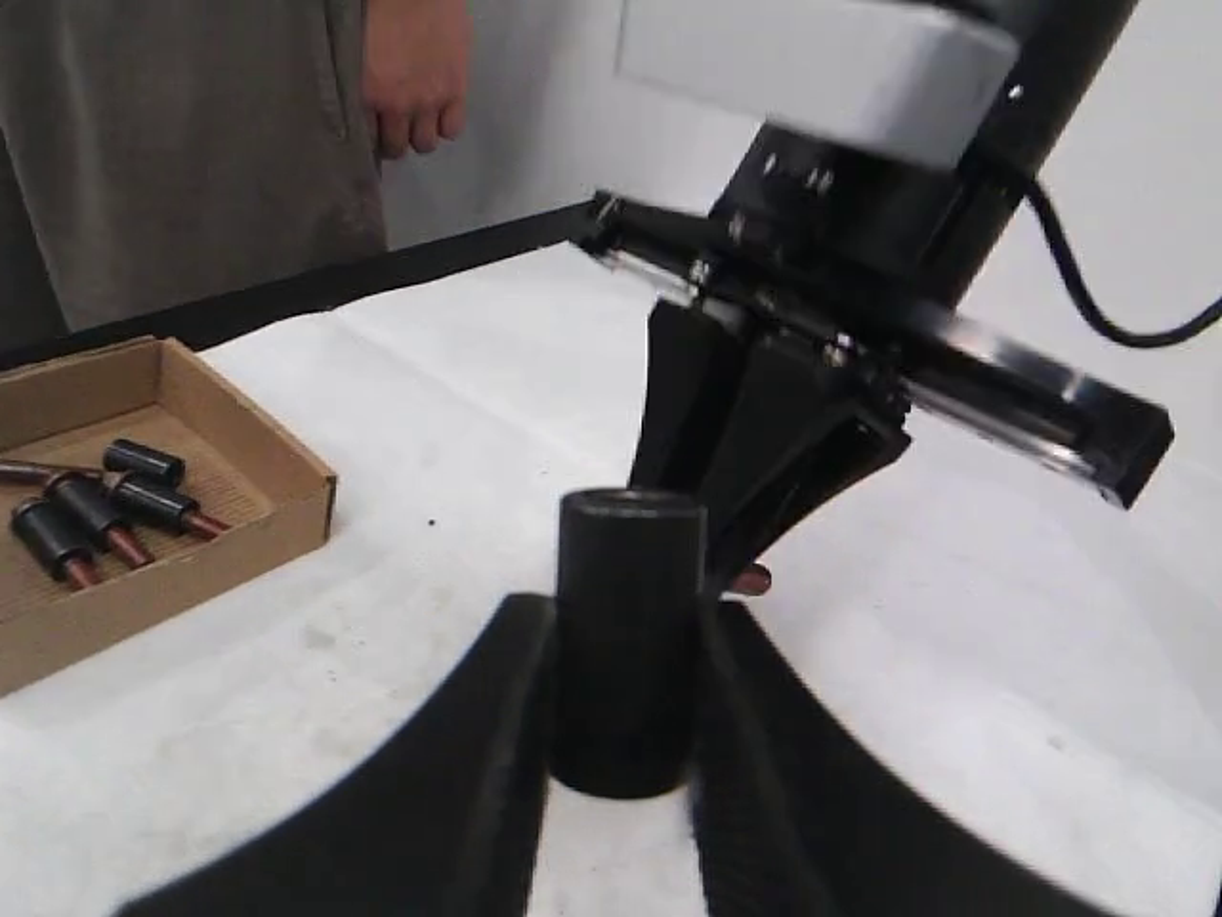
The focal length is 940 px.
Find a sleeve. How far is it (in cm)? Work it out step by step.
Location: (632, 610)
Endpoints: (622, 799), (634, 490)
Size in the image = √((634 - 622)² + (799 - 490)²) = 309 px
Real size ≈ 3.6 cm
Distance from the camera = focal length × real size / size in the image = 940 × 3.6 / 309 = 11.0 cm
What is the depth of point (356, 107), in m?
0.70
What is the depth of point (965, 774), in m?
0.41
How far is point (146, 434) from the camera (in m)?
0.50
